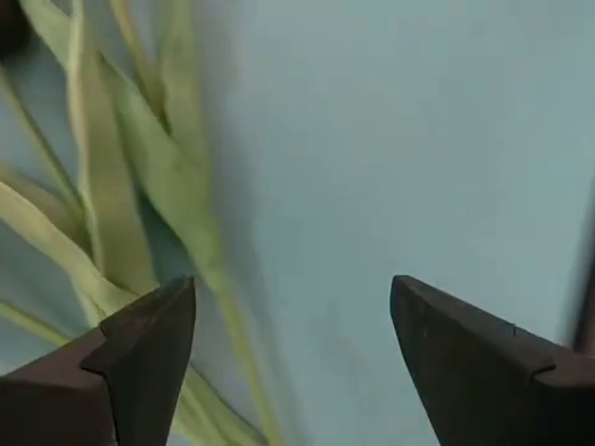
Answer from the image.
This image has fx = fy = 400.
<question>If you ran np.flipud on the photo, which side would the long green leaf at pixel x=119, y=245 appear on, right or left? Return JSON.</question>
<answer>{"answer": "left"}</answer>
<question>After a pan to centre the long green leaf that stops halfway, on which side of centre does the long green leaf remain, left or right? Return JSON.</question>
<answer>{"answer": "left"}</answer>
